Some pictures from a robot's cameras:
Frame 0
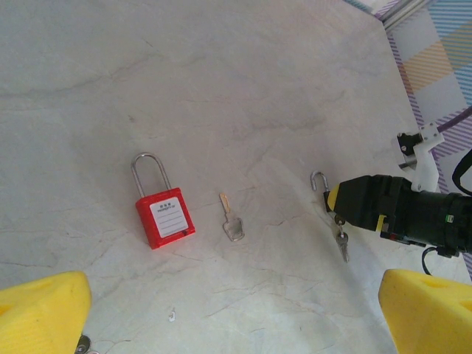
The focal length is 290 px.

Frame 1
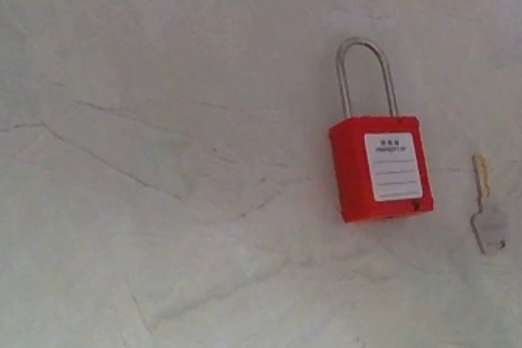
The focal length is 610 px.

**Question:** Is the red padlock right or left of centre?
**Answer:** right

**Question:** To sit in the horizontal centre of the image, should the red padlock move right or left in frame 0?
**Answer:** right

